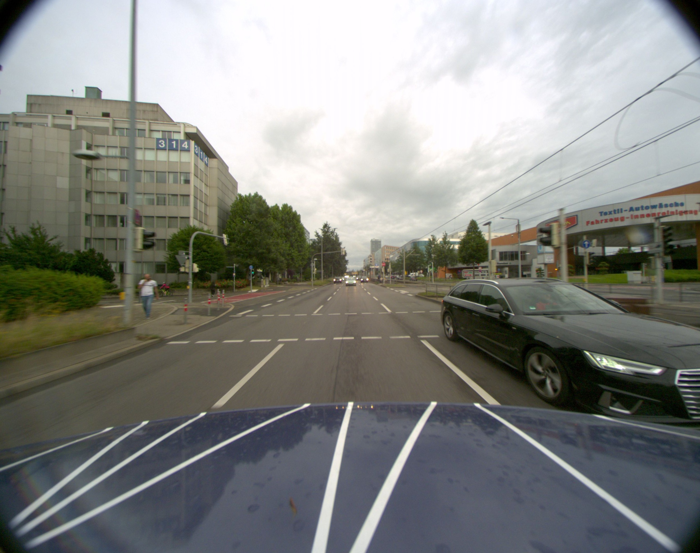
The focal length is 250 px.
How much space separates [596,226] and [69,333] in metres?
75.5

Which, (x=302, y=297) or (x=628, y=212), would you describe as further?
(x=628, y=212)

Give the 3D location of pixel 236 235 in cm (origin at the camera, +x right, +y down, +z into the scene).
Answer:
(-1867, -699, 3979)

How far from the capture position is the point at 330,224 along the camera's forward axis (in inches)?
2283

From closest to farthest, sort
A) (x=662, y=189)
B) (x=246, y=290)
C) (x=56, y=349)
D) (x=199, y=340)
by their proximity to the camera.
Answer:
(x=56, y=349), (x=199, y=340), (x=246, y=290), (x=662, y=189)

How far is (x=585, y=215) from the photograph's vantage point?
53687 millimetres

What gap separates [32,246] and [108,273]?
25.4 feet

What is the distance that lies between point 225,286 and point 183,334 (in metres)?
30.4

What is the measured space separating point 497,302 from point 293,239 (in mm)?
45991

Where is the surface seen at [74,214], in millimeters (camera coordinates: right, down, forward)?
(-37812, -8821, 33637)

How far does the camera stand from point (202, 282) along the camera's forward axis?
1254 inches

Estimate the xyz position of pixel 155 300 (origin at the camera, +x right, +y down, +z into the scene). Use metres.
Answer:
(-7.56, 0.82, 9.51)

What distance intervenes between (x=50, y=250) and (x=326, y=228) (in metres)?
42.5

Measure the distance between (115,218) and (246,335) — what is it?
42.6m

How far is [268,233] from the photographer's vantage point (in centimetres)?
3867

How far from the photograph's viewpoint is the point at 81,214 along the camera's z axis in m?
33.5

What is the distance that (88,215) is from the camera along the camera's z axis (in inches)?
1366

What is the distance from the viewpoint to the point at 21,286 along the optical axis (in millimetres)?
9247

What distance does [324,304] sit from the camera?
1528cm

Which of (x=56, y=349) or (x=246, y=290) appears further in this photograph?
(x=246, y=290)

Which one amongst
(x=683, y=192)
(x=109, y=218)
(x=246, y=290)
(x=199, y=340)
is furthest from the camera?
(x=683, y=192)

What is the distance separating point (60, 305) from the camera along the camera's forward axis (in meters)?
11.0

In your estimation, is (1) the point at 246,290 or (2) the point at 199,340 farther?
(1) the point at 246,290
